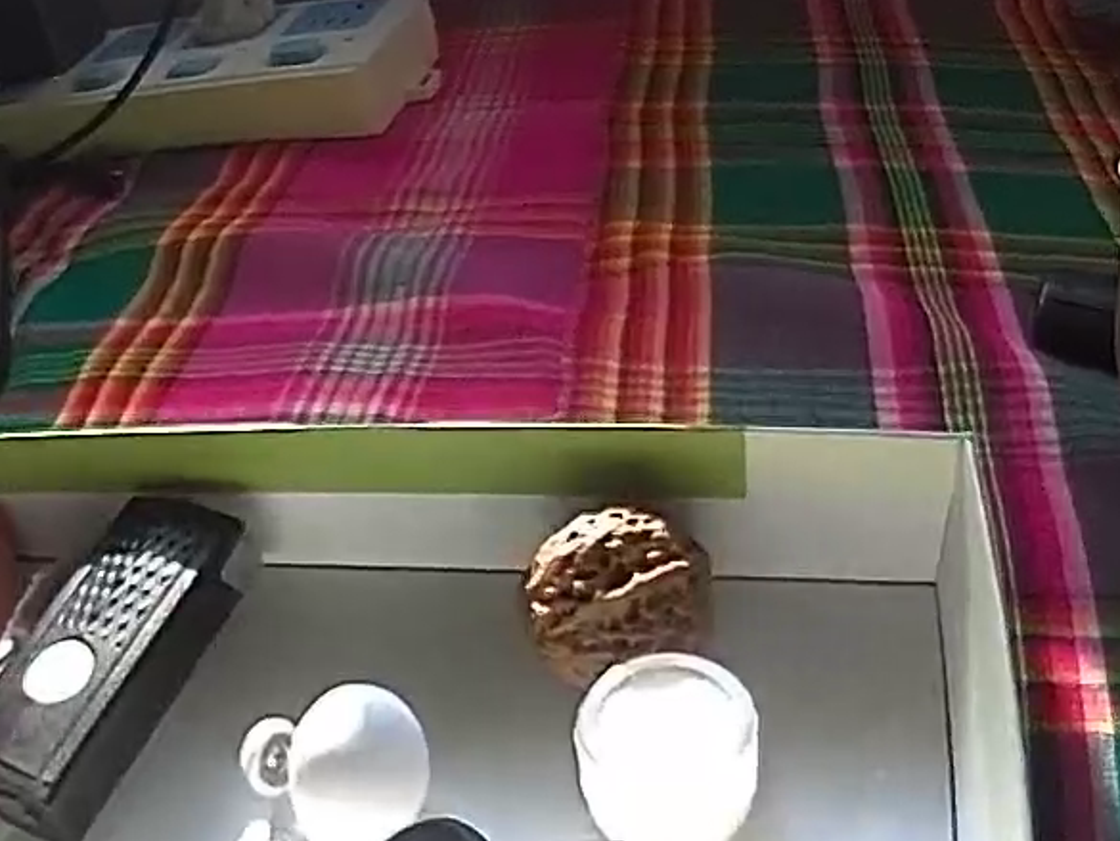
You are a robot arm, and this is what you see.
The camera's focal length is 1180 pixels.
Question: Checking: how far is the walnut at (615, 587) from my camera right now (centimeters)?
Answer: roughly 18.1 cm

Question: How wide is the walnut at (615, 587) where the fingers would close on it (centimeters)?
Answer: roughly 3.0 cm

